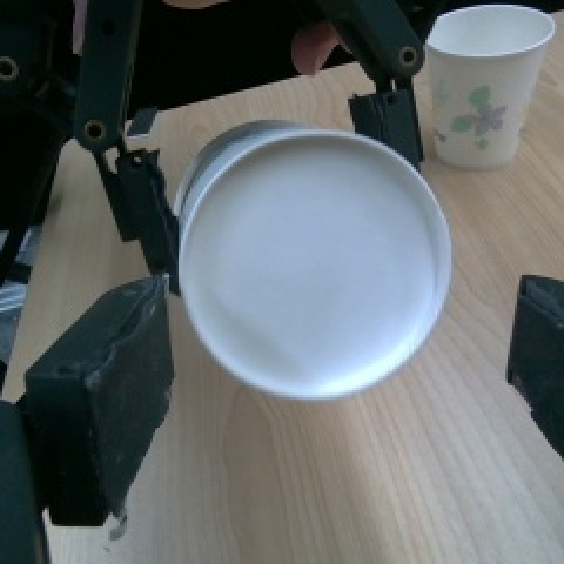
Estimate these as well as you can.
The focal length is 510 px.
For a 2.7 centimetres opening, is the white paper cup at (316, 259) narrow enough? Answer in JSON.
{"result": false}
